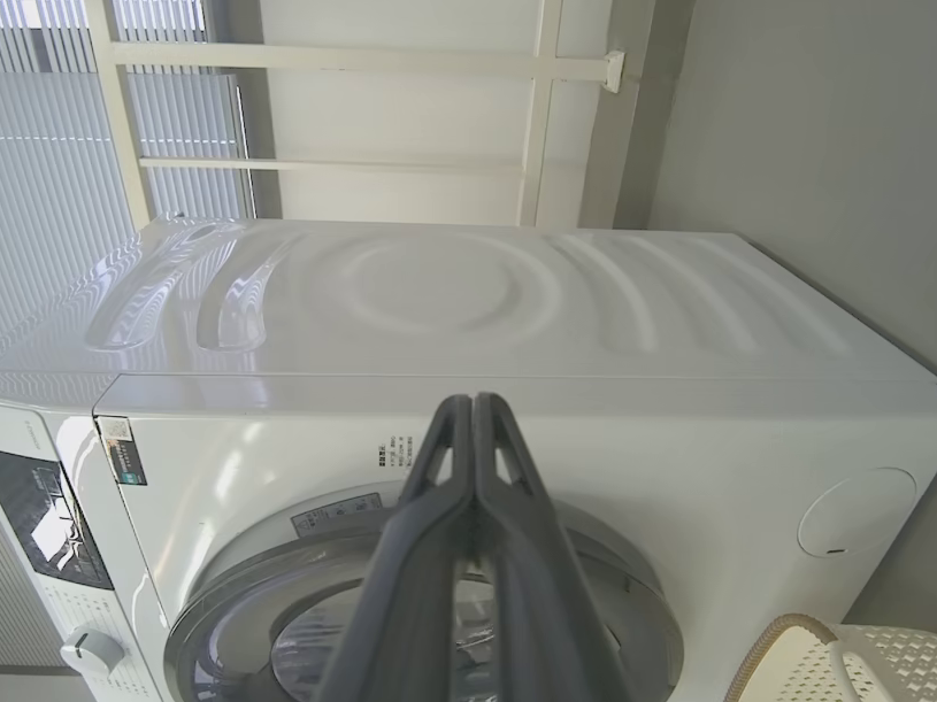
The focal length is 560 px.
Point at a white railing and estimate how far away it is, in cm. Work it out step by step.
Pixel: (540, 66)
Edge pixels: (98, 67), (622, 63)
Size in pixels = √((622 − 98)² + (67 − 63)²) = 524 px
True size ≈ 87.1 cm
Distance from the camera = focal length × true size ÷ size in pixels = 560 × 87.1 ÷ 524 = 93.1 cm
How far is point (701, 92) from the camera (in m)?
0.84
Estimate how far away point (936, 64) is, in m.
0.45
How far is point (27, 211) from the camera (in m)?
1.09
